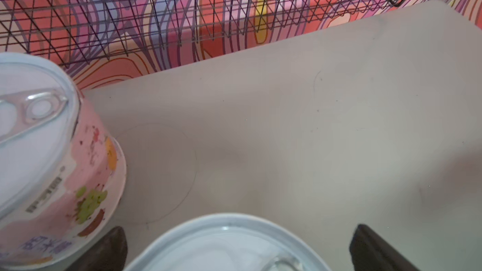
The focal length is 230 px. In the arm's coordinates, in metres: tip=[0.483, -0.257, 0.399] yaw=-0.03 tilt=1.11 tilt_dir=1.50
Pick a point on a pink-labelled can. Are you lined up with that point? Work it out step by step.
Pink-labelled can: at (18, 167)
Spot straight below the gripper: (231, 254)
Offset right in the image ≈ -0.077 m
Offset up in the image ≈ 0.017 m
Image right, in the arm's axes = (cos(yaw), sin(yaw)) = (cos(-0.03), sin(-0.03)) = (1.000, -0.030)
Image up, in the arm's axes = (-sin(yaw), cos(yaw)) = (0.030, 1.000)
Move = offset right × image right + offset up × image up = -0.077 × (1.000, -0.030) + 0.017 × (0.030, 1.000) = (-0.076, 0.019) m
Goal = tip + move = (0.483, -0.257) + (-0.076, 0.019) = (0.407, -0.238) m
Distance to move = √((-0.076)² + 0.019²) = 0.078 m
Lined up (within 0.02 m)? 0.078 ≥ 0.02, so no
